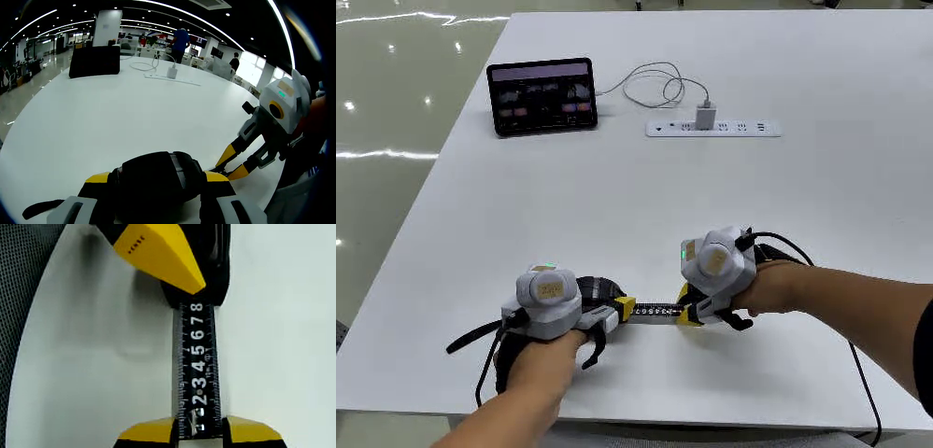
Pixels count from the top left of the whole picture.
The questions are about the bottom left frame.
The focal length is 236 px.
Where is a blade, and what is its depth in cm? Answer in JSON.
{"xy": [195, 357], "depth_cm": 13.3}
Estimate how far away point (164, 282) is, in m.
0.154
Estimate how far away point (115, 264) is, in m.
0.192
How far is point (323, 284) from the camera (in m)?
0.174
